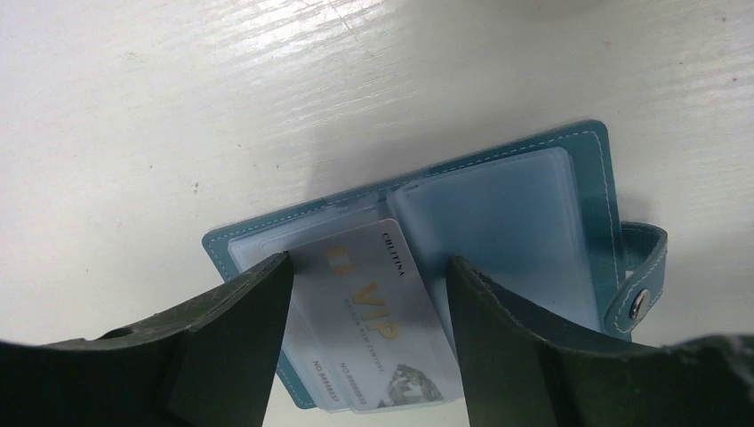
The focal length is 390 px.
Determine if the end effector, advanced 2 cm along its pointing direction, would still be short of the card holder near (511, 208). nope
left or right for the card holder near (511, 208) right
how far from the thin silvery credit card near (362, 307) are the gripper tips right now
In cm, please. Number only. 2.0
